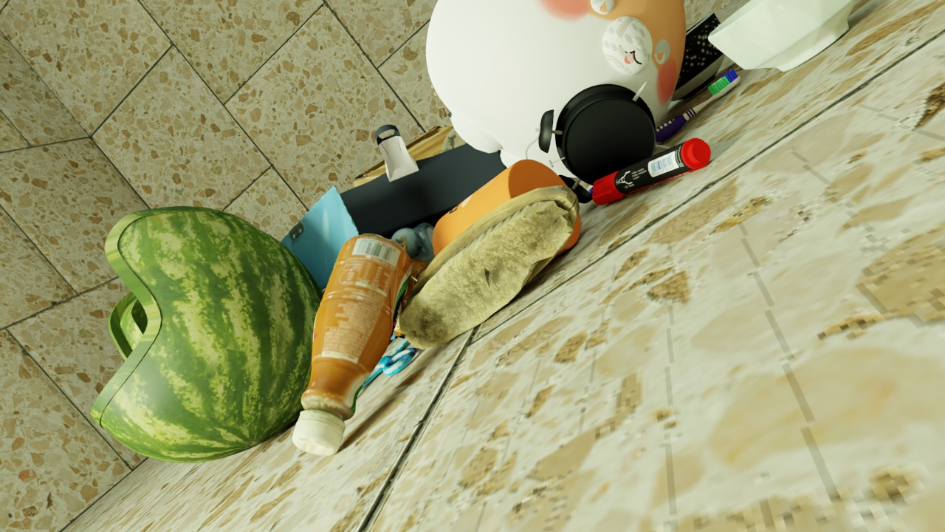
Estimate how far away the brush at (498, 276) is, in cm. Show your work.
Edge pixels: (405, 337), (573, 192)
Physical size parallel to the image plane ≈ 16.3 cm
Size in the image = sqrt((573 - 405)^2 + (337 - 192)^2) = 222 px
Focal length ≈ 680 px
Depth = focal length * physical size / size in the image = 680 * 16.3 / 222 = 49.9 cm
